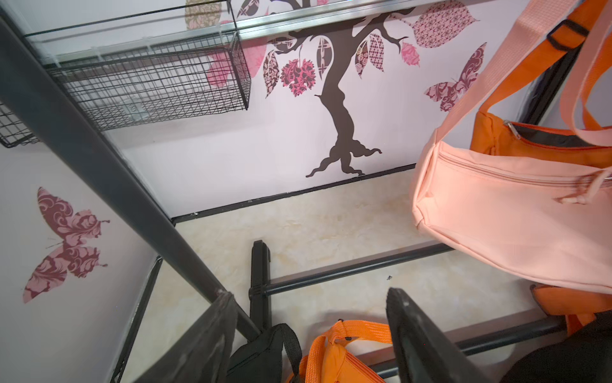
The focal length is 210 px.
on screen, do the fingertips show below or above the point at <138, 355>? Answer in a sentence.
The fingertips appear above the point at <138, 355> in the camera image.

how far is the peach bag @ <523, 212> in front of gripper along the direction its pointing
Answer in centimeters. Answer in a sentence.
In the pointing direction, the distance still to close between the jaws and the peach bag @ <523, 212> is 14.6 centimeters.

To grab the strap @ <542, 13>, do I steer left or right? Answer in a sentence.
Compared with the jaws, the strap @ <542, 13> is off to the right.

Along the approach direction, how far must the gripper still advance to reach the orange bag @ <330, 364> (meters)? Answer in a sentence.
The along-axis distance from the fingertips to the orange bag @ <330, 364> works out to 0.107 meters.

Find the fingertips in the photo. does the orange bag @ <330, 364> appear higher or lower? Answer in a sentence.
In the photo, the orange bag @ <330, 364> appears lower than the fingertips.

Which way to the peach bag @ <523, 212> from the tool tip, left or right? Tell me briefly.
The peach bag @ <523, 212> lies to the gripper's right.

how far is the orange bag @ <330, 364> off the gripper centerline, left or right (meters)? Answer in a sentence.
The lateral shift required before the jaws line up with the orange bag @ <330, 364> is 0.033 meters right.

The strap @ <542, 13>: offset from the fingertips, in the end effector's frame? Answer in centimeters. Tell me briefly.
Shift 18.4 centimeters right, 12.4 centimeters up and 14.2 centimeters forward.

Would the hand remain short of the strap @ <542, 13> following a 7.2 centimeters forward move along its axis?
Yes.

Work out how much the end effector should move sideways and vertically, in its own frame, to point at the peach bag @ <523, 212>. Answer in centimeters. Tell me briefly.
You'd move 25.2 centimeters right and 5.2 centimeters down.

